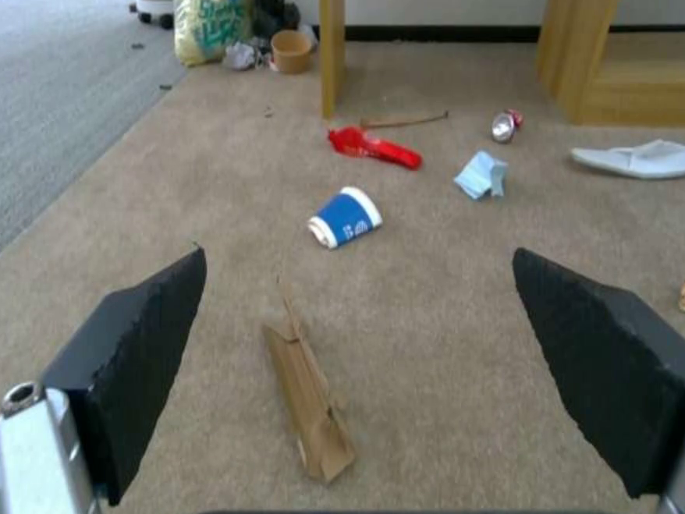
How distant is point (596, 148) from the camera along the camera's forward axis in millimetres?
922

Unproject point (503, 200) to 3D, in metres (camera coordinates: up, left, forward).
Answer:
(0.087, -0.331, 0.782)

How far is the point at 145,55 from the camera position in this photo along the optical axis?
1525 mm

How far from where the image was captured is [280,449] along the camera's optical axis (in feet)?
1.470

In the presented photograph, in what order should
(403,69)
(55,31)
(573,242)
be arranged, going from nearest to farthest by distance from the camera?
(573,242)
(403,69)
(55,31)

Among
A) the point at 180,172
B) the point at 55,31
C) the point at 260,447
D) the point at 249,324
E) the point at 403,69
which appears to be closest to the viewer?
the point at 260,447

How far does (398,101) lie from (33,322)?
966mm

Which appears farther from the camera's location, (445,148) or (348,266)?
(445,148)

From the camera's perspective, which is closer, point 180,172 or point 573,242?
point 573,242

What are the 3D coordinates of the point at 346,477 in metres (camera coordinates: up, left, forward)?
(-0.190, -0.004, 0.427)

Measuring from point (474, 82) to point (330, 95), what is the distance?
1.646 ft

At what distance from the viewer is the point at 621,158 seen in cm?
83.4

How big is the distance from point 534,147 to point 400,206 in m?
0.401

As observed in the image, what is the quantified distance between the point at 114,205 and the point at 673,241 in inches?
43.45

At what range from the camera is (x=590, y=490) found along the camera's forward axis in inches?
16.40

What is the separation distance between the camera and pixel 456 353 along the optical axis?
537 mm

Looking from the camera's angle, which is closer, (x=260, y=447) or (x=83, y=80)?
(x=260, y=447)

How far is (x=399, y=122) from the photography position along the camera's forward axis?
3.386 feet

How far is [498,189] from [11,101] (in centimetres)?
153.1

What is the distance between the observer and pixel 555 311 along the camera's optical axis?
10.0 centimetres

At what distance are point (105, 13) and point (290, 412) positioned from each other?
7.679 ft

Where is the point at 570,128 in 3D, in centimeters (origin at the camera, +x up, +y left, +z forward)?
(25.4, -60.0, 100.2)

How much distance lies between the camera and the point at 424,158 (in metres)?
0.905
